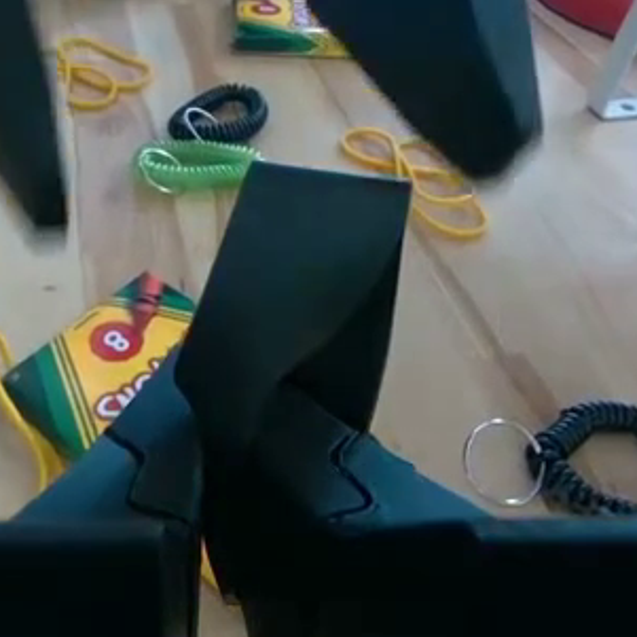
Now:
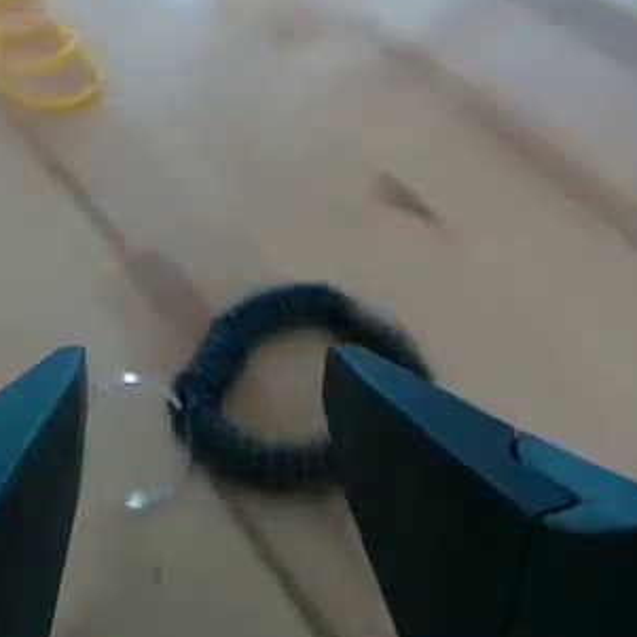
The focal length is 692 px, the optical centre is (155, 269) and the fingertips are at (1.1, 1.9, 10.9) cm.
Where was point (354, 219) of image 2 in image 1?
out of view
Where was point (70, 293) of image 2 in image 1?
[456, 360]
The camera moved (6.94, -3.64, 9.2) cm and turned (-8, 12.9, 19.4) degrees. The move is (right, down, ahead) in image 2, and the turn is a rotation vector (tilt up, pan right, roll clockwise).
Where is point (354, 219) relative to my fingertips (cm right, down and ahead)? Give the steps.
Same point in image 1: out of view, so can't triangulate
Depth by eye: about 17.7 cm
Right of the camera = (x - centre x) * depth / focal length = (354 - 155) * 17.7 / 692 = 5.1 cm
Down from the camera = (y - centre y) * depth / focal length = (219 - 269) * 17.7 / 692 = -1.3 cm
Offset = (right, down, depth) - fingertips = (5.1, -1.3, 17.7) - (1.1, 1.9, 10.9) = (4.0, -3.2, 6.8) cm
If I closed now, would that point be between the fingertips? no
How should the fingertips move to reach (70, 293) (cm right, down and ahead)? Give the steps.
Same point in image 1: (456, 360)
Lens distortion: small
Corrected for the turn = (456, 360) rotated by (8, -12.9, -19.4) degrees = (283, 189)
Disparity in x = 283 - 70 = 213 px
Pixels from centre = 283 - 155 = 128 px
Depth = (focal length * move right - pixels from centre * move ahead) / disparity = (692 * 6.94 - 128 * 9.2) / 213 = (4802.48 - 1177.6) / 213 = 3624.88 / 213 = 17.0 cm
Right of the camera = (x - centre x) * depth / focal length = (70 - 155) * 17.0 / 692 = -2.1 cm
Down from the camera = (y - centre y) * depth / focal length = (293 - 269) * 17.0 / 692 = 0.6 cm
Offset = (right, down, depth) - fingertips = (-2.1, 0.6, 17.0) - (1.1, 1.9, 10.9) = (-3.2, -1.3, 6.1) cm
If I closed now, would that point be between the fingertips? no
